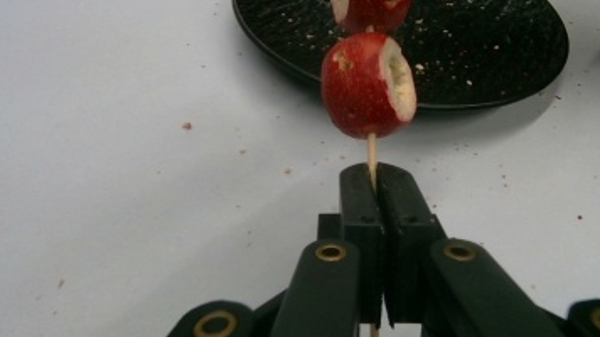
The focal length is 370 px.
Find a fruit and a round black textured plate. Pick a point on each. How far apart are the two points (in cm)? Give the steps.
Fruit: pixel (366, 76), depth: about 9.2 cm
Round black textured plate: pixel (481, 36), depth: about 23.4 cm
Difference across the image: about 10.8 cm
Depth difference = 23.4 - 9.2 = 14.2 cm
Total distance = sqrt(difference across the image^2 + depth difference^2) = sqrt(10.8^2 + 14.2^2) = 17.8 cm
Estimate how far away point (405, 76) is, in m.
0.096
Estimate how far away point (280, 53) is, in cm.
18.4
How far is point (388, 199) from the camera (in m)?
0.088
